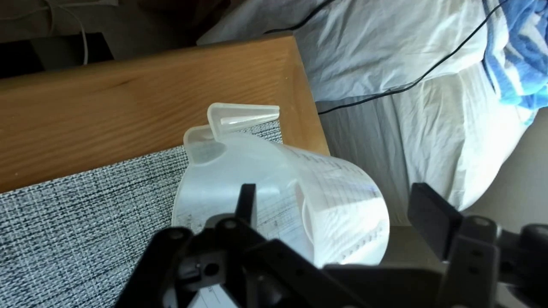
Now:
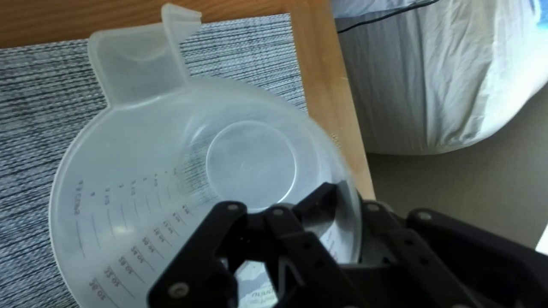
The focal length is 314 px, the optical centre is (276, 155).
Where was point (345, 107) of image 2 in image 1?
hidden
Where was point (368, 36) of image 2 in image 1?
[349, 117]
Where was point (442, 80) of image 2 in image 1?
[421, 157]
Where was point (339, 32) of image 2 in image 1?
[320, 114]
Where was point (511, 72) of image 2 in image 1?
[483, 147]
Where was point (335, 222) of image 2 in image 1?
on the gripper
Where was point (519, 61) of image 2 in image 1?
[488, 136]
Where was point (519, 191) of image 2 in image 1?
hidden
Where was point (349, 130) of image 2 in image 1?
hidden
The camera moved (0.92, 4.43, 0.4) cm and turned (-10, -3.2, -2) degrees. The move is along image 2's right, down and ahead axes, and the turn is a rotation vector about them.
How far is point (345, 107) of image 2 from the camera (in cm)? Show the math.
In image 1: hidden, so can't triangulate
Depth ≈ 35.4 cm
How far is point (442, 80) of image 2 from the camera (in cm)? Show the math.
In image 1: (421, 157)
Lens distortion: small
Without the rotation = (421, 157) rotated by (10, 3.2, 2) degrees = (446, 107)
Shift in y = 107 - 80 = 27 px
Pixels from centre = 107 - 155 = -48 px
Depth = (focal length · move down - pixels from centre · move ahead) / shift = (314 · 4.43 - (-48) · 0.4) / 27 = (1391.02 - (-19.2)) / 27 = 1410.22 / 27 = 52.2 cm
